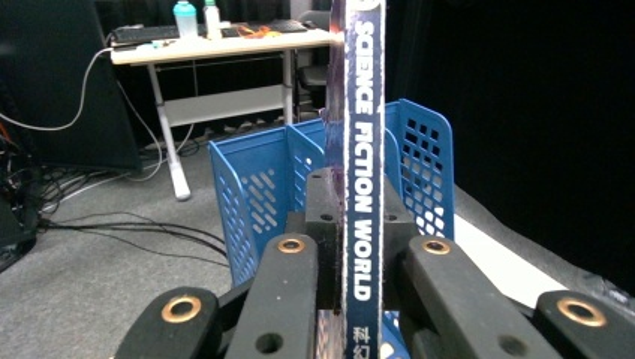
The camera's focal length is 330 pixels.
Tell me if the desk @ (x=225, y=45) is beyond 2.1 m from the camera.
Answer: no
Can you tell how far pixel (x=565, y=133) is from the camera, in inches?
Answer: 41.4 in
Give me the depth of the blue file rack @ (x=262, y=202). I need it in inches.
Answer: 14.7 in
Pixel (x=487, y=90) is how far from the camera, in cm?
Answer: 124.7 cm
